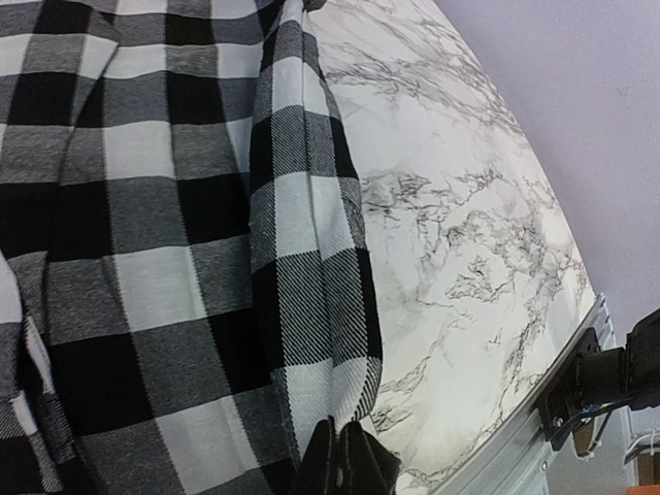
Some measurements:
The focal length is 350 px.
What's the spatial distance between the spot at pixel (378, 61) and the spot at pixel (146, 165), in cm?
I get 26.3 cm.
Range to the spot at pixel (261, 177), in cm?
The camera is 15.7 cm from the spot at pixel (261, 177).
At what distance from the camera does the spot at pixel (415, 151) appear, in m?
It's 0.293 m away.
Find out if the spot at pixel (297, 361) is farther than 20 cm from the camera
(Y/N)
N
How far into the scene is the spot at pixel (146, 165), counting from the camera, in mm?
The depth is 166 mm.
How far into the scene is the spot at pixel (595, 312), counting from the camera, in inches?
Somewhere near 16.1 in.
